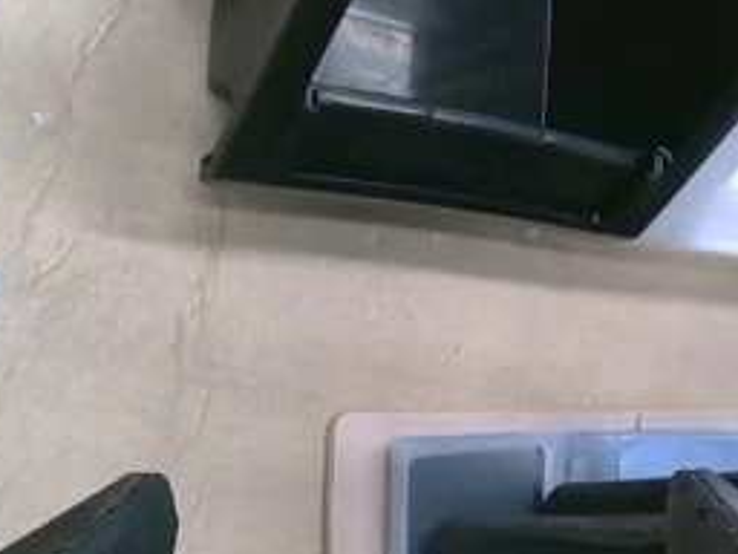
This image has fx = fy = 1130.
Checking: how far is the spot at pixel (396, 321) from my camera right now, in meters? Approximately 0.289 m.
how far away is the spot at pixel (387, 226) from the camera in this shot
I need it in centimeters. Roughly 28.9 cm from the viewpoint.
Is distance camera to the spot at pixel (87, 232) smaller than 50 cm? Yep
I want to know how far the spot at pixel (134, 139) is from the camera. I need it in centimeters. The camera is 25.6 cm from the spot at pixel (134, 139).
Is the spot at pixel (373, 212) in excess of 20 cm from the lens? Yep
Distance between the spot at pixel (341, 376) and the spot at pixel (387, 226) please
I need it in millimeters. Estimated: 40 mm.
